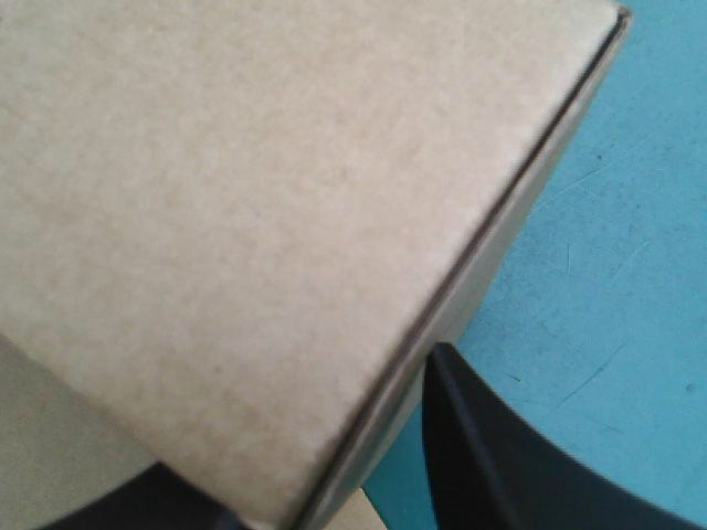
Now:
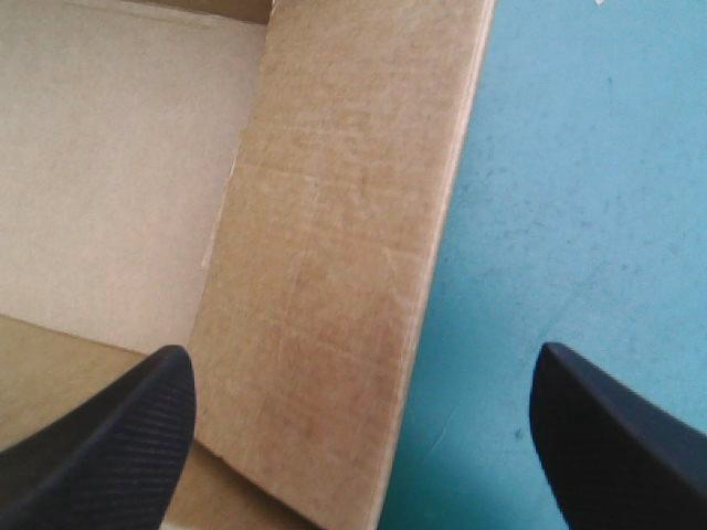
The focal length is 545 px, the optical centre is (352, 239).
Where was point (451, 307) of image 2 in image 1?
[634, 249]
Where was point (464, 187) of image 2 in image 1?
[665, 146]
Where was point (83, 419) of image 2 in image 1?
on the gripper
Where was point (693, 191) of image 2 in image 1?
out of view
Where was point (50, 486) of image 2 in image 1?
on the gripper
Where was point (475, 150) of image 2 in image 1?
[680, 118]
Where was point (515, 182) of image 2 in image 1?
out of view
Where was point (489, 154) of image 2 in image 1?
[694, 124]
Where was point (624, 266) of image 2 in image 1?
out of view
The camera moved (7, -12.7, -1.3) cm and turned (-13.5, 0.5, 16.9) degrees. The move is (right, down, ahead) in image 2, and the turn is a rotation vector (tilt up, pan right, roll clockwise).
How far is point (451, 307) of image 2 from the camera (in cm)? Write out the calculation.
In image 1: (634, 249)
Lens distortion: small
With the camera's turn undone = (634, 249) rotated by (13.5, -0.5, -16.9) degrees = (611, 35)
Shift in y = 35 - 307 = -272 px
Pixels from centre = 35 - 239 = -204 px
Depth = (focal length * move down - pixels from centre * move ahead) / shift = (545 * (-12.7) - (-204) * (-1.3)) / (-272) = (-6921.5 - 265.2) / (-272) = -7186.7 / (-272) = 26.4 cm
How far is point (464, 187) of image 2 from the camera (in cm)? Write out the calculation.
In image 1: (665, 146)
Lens distortion: small
With the camera's turn undone = (665, 146) rotated by (13.5, -0.5, -16.9) degrees = (624, -89)
Shift in y = -89 - 187 = -276 px
Pixels from centre = -89 - 239 = -328 px
Depth = (focal length * move down - pixels from centre * move ahead) / shift = (545 * (-12.7) - (-328) * (-1.3)) / (-276) = (-6921.5 - 426.4) / (-276) = -7347.9 / (-276) = 26.6 cm
